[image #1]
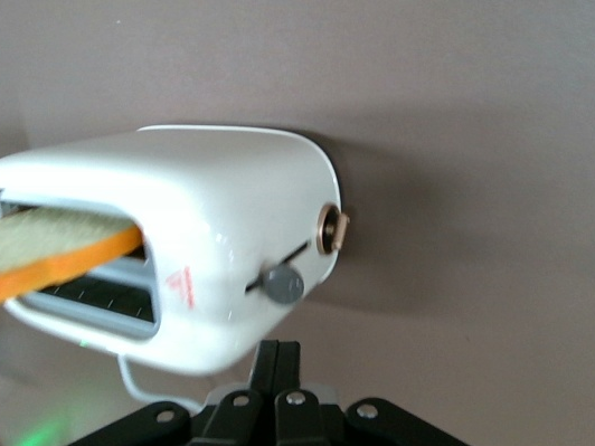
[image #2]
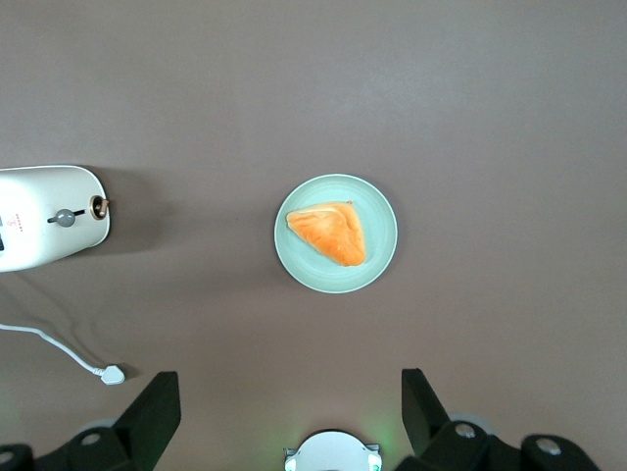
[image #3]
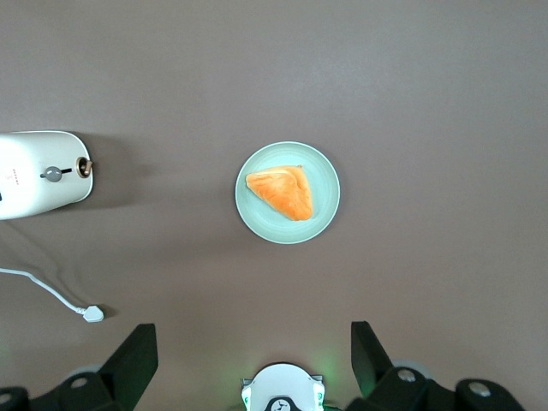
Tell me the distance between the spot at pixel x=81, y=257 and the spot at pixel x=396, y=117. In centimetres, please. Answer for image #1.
22.7 centimetres
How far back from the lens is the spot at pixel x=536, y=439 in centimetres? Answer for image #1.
34.4 centimetres
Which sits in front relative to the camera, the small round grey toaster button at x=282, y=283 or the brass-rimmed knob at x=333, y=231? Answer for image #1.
the small round grey toaster button
